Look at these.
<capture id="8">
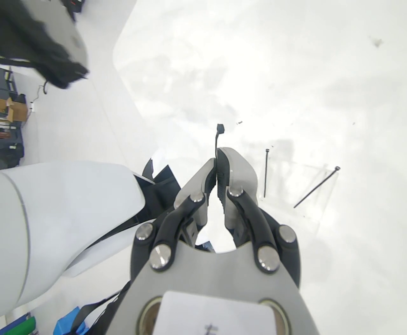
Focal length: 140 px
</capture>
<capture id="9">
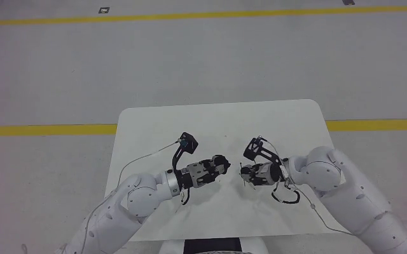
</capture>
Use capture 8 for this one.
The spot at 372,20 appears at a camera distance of 18.8cm.
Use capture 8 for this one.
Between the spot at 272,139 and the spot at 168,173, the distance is 63.3cm.
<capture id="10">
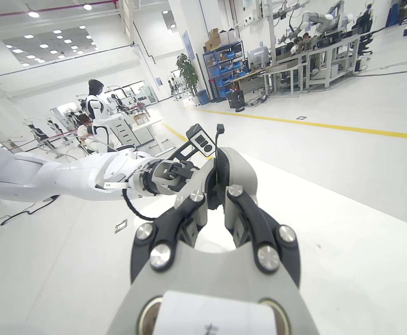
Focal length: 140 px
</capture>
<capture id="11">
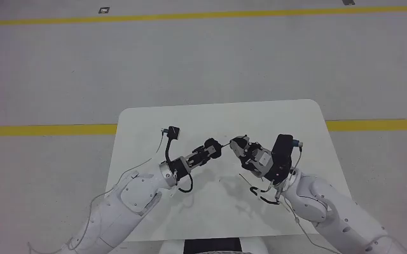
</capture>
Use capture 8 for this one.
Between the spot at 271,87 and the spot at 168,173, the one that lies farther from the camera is the spot at 168,173.
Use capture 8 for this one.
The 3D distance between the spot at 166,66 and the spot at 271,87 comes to 26.5cm.
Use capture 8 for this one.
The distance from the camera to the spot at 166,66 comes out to 35.3cm.
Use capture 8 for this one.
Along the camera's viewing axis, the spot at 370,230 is 19.6cm out.
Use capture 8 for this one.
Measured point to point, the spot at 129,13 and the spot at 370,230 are 230.6cm apart.
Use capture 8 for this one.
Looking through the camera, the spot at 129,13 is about 146.1cm away.
